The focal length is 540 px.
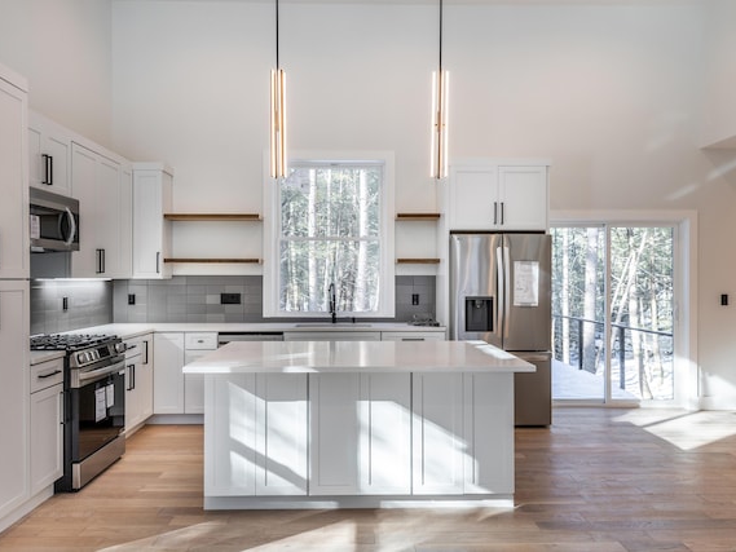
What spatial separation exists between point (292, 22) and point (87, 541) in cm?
470

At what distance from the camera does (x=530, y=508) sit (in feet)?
10.2

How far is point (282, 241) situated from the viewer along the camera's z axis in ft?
17.8

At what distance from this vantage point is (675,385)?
548cm

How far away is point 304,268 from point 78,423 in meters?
2.60

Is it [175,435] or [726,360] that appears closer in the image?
[175,435]

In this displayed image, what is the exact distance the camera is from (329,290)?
5.40 metres

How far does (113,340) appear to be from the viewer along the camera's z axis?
384 cm

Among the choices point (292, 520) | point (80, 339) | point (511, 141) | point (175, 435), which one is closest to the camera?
point (292, 520)

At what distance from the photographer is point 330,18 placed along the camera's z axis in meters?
5.36

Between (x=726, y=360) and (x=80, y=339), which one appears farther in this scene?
(x=726, y=360)

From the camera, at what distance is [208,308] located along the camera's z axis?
5385mm

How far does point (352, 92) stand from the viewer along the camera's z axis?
5397mm

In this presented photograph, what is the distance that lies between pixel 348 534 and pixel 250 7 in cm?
485

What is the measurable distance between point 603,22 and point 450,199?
2.51m

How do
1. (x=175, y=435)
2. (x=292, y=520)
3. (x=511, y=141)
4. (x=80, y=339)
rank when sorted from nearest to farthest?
(x=292, y=520), (x=80, y=339), (x=175, y=435), (x=511, y=141)

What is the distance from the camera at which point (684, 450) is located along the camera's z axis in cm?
417

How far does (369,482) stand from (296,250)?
2.89 metres

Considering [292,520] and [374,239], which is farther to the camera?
[374,239]

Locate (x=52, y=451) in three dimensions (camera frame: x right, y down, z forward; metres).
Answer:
(-1.87, 1.04, 3.20)

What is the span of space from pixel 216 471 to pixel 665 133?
5219mm

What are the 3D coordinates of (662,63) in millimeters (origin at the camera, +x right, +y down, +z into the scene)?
(2970, -2137, 5494)

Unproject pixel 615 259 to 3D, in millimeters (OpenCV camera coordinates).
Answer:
(2504, -170, 5525)
